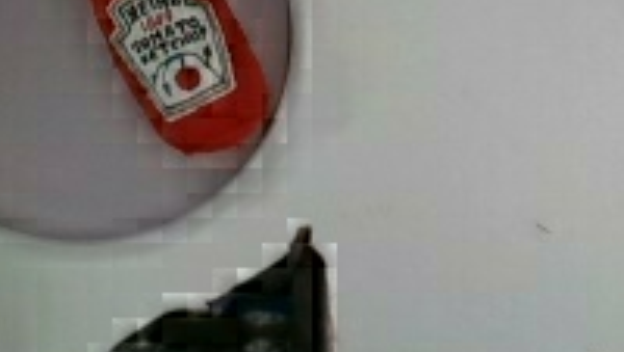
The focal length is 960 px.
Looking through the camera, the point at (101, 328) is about 22.6 in away.
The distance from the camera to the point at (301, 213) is 22.3 in.
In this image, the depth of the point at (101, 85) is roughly 21.9 in.
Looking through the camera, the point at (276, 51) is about 22.1 in away.
